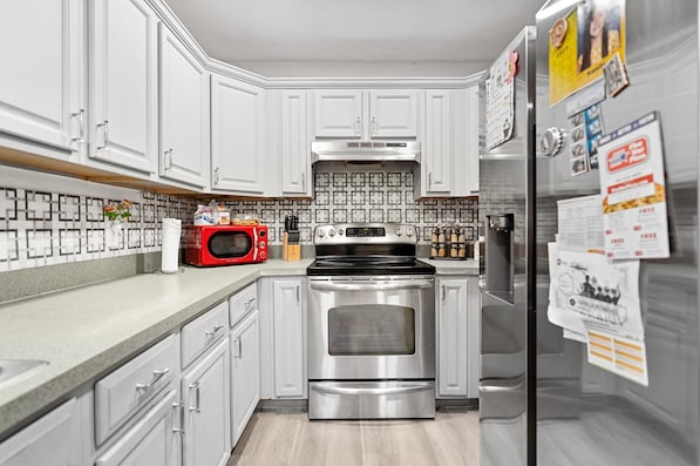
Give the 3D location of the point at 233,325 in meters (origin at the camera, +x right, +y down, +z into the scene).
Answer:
(-0.56, 0.44, 1.94)

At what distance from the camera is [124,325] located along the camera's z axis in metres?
1.05

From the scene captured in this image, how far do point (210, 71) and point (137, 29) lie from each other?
0.90 m

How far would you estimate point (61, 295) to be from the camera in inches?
58.1

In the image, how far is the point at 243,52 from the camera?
307cm

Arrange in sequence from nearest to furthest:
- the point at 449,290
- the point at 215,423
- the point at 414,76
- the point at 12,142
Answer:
the point at 12,142 → the point at 215,423 → the point at 449,290 → the point at 414,76

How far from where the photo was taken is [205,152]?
2465 millimetres

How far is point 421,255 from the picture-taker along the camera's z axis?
125 inches

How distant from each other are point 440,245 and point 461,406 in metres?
1.13

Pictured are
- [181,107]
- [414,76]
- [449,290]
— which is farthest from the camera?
[414,76]

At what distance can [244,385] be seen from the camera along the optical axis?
2.12 metres

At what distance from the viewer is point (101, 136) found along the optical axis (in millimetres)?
1389

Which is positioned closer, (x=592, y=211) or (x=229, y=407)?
(x=592, y=211)

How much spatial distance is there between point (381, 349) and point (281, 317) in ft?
2.14

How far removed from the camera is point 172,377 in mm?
1249

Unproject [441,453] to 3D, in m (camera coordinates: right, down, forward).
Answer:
(0.47, 1.14, 2.10)

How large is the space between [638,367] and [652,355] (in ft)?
0.14

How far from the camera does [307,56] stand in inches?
124

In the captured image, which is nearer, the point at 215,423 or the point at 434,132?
the point at 215,423

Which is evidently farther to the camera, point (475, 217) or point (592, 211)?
point (475, 217)

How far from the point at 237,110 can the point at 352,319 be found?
5.14 feet

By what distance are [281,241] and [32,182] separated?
186cm

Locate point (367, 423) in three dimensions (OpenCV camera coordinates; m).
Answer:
(0.11, 1.15, 2.45)
